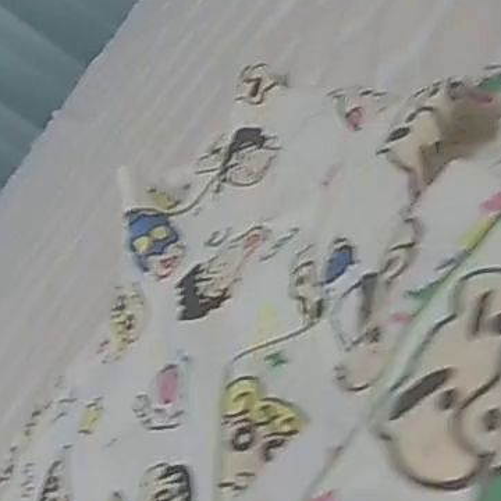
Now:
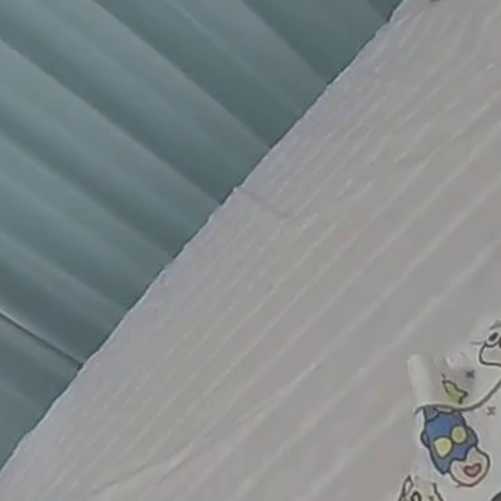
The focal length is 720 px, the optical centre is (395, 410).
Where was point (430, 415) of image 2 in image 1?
[133, 219]
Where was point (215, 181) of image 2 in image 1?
[43, 113]
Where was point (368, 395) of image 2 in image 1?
[115, 240]
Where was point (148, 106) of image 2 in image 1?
out of view
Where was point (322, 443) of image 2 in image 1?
[77, 295]
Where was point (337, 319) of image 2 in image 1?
[105, 187]
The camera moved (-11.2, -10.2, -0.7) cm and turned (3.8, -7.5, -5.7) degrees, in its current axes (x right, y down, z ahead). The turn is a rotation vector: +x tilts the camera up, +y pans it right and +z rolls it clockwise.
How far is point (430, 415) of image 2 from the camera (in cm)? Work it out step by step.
Same point in image 1: (133, 219)
Lens distortion: too large to triangulate
Depth by eye: about 43.8 cm
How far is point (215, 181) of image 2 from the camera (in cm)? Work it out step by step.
Same point in image 1: (43, 113)
Lens distortion: too large to triangulate
Depth by eye: about 163.9 cm
